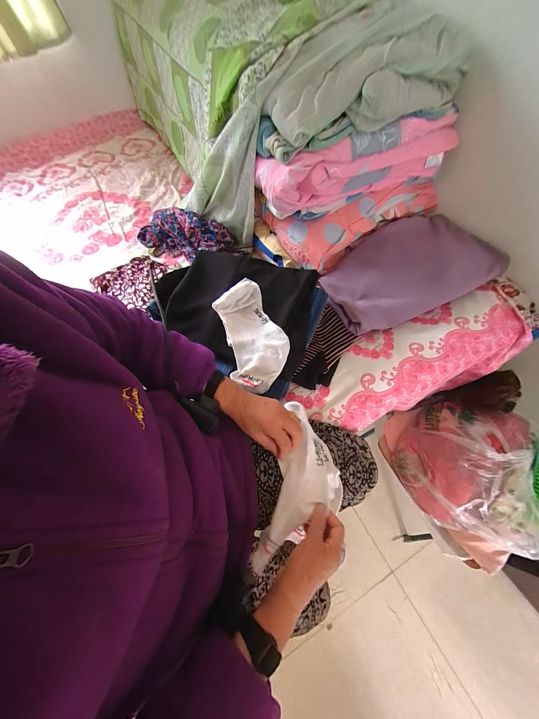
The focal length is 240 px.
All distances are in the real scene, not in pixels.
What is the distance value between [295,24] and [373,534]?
151.9cm

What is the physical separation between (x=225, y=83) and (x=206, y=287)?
1.552 ft

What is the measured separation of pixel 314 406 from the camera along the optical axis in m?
0.544

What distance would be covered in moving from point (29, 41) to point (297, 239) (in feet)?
4.286

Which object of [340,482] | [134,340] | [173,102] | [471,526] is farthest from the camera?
[173,102]

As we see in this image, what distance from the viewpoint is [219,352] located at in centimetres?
50.4

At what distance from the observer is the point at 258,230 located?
0.696m

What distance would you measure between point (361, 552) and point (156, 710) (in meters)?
0.966

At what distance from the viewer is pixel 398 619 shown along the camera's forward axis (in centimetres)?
85.8

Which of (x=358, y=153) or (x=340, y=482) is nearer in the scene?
(x=340, y=482)

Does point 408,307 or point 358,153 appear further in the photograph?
point 408,307

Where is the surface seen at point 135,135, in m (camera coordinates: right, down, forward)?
(-0.658, -1.099, 1.165)

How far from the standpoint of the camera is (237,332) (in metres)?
0.498

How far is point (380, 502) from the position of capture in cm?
100.6

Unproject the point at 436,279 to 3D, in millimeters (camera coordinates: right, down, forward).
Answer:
(418, -199, 595)

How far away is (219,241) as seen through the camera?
70.3cm

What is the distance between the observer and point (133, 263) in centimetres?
71.0

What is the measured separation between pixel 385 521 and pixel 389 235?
1.066 meters

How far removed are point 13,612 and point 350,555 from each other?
1143 mm

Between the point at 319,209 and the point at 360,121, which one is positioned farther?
the point at 319,209

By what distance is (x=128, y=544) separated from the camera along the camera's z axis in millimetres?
175

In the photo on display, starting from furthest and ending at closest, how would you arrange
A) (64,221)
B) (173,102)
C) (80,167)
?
(80,167), (64,221), (173,102)

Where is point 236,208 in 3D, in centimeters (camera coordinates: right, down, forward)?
(-9.3, -42.3, 66.4)
